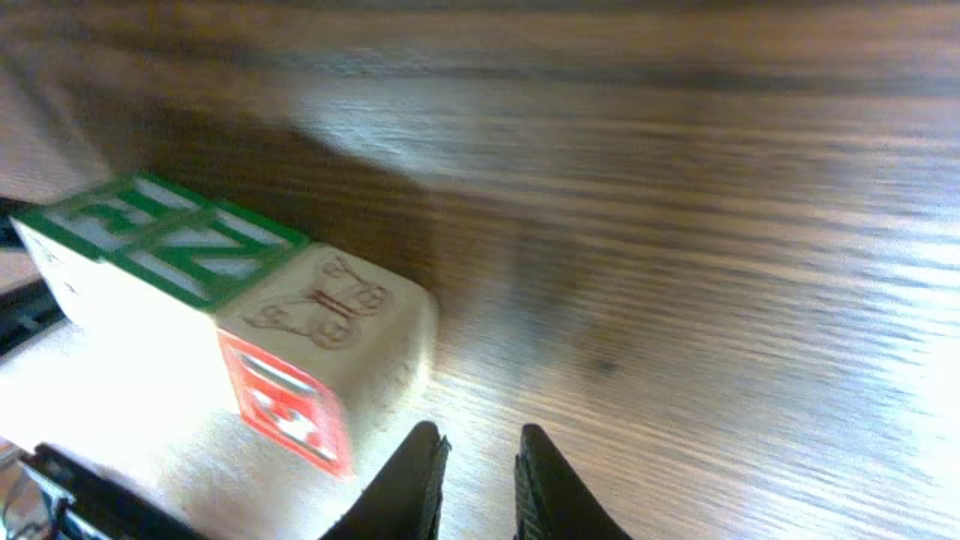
Which direction and how far sideways to align the fingertips with the butterfly block at (x=327, y=329)?
Answer:
left 27 millimeters
i need the depth for the butterfly block at (x=327, y=329)
Answer:
roughly 90 millimeters
Up or down in my own frame, to aim at the butterfly block at (x=327, y=329)?
Answer:
up
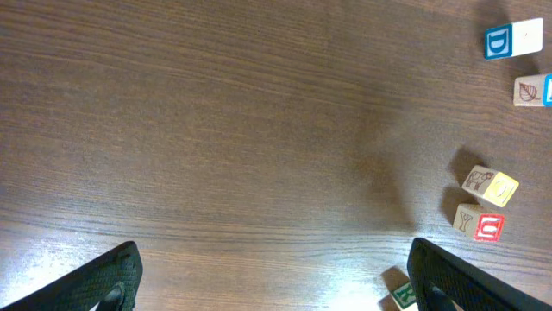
Which direction and how far sideways to align the fingertips with the butterfly block at (x=479, y=223)?
Answer:
right 215 millimeters
i need the depth for the butterfly block at (x=479, y=223)
Answer:
roughly 293 millimeters
Up or down in my own frame, to aim at the pale block at (x=531, y=85)?
Answer:
up
